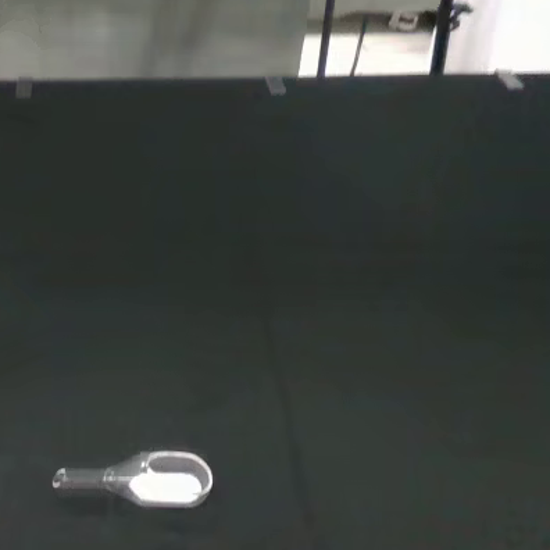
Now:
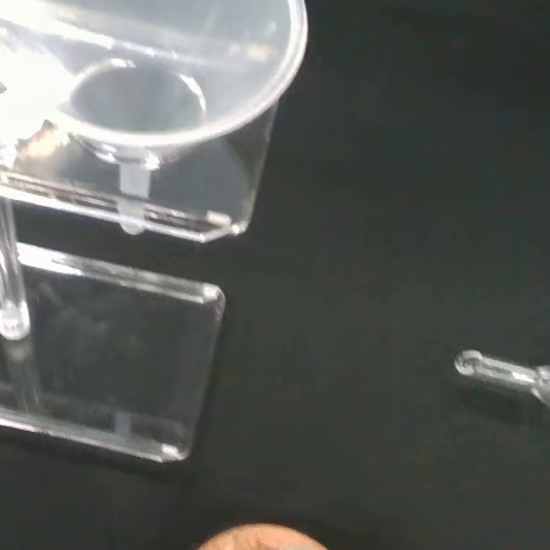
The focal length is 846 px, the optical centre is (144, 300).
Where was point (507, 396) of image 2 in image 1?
[95, 495]
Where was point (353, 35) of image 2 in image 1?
out of view
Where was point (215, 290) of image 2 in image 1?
out of view
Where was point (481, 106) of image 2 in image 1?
[67, 304]
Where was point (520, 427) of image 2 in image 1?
[102, 513]
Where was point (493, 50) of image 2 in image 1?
[74, 266]
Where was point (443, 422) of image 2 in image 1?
[47, 524]
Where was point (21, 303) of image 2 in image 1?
out of view
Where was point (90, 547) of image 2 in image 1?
out of view
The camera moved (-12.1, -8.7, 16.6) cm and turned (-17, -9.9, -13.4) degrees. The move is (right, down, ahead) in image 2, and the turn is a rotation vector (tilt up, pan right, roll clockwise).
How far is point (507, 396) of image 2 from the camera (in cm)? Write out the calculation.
Match in image 1: (95, 495)
Lens distortion: small
Corrected for the turn = (95, 495) rotated by (17, 9.9, 13.4) degrees = (227, 243)
Disparity in x = 227 − 507 = -280 px
Pixels from centre = 227 − 144 = 83 px
Depth = (focal length × move right − pixels from centre × move ahead) / disparity = (846 × (-12.1) − 83 × 16.6) / (-280) = (-10236.6 − 1377.8) / (-280) = -11614.4 / (-280) = 41.5 cm
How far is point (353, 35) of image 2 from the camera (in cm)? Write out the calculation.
Match in image 1: out of view, so can't triangulate
Estimated depth ≈ 54.0 cm
